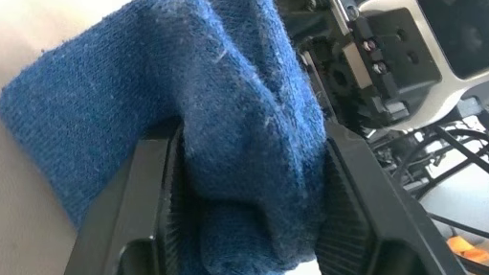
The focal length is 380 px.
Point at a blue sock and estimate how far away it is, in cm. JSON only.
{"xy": [213, 88], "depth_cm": 7.1}
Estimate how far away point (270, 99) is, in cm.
6.8
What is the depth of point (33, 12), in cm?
12.2
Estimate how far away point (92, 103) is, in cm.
8.6
